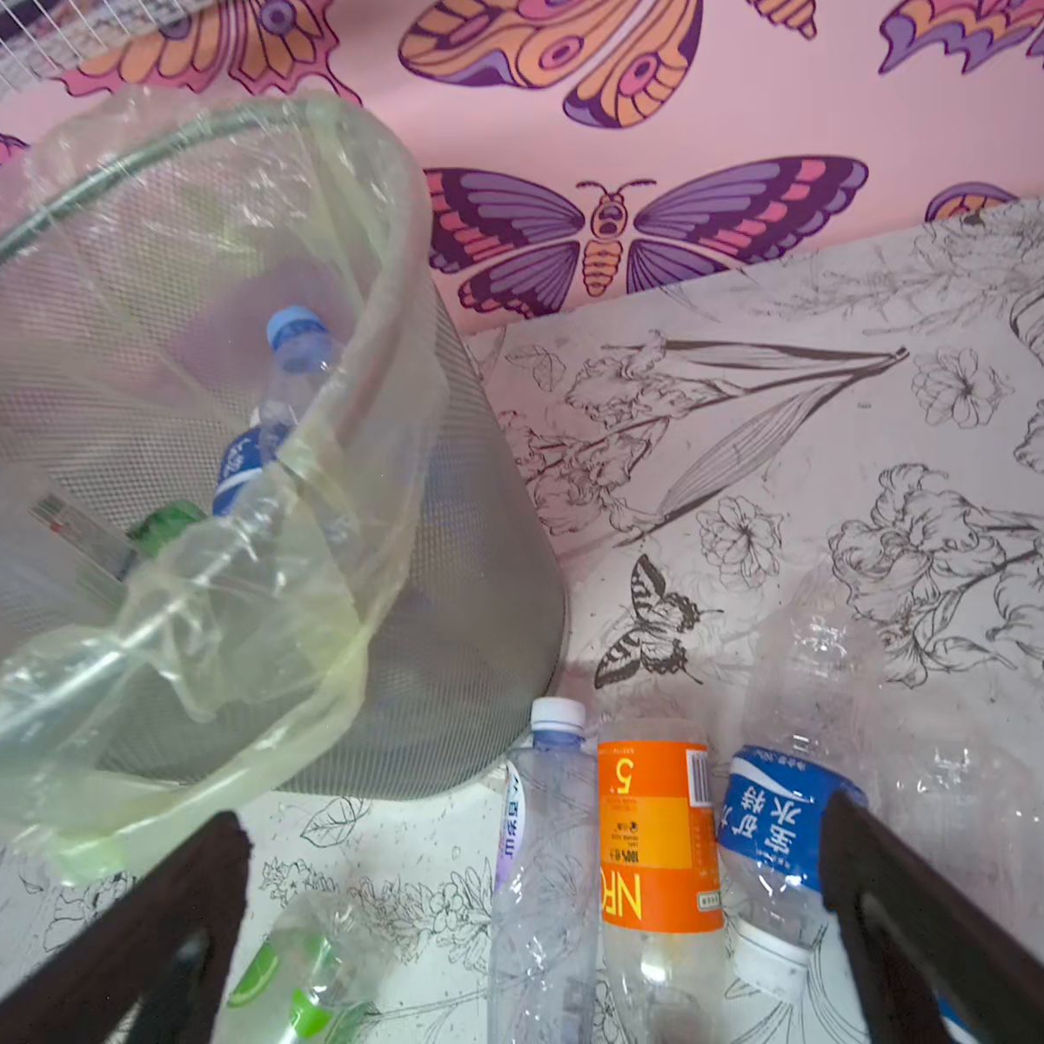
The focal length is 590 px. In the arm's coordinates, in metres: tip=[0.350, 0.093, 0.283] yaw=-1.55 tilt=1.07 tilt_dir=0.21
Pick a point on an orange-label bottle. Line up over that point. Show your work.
Orange-label bottle: pixel (661, 886)
Spot straight below the gripper: (691, 899)
Error right in the image: about -0.012 m
Error up in the image: about 0.005 m
Image right, in the arm's axes = (cos(yaw), sin(yaw)) = (cos(-1.55), sin(-1.55)) = (0.021, -1.000)
Image up, in the arm's axes = (-sin(yaw), cos(yaw)) = (1.000, 0.021)
Move = error right * image right + error up * image up = -0.012 * (0.021, -1.000) + 0.005 * (1.000, 0.021) = (0.005, 0.012) m
Goal = tip + move = (0.350, 0.093) + (0.005, 0.012) = (0.355, 0.105) m
Length of the move = sqrt(0.005^2 + 0.012^2) = 0.013 m
Lined up before moving (within 0.02 m)? 0.013 < 0.02, so yes
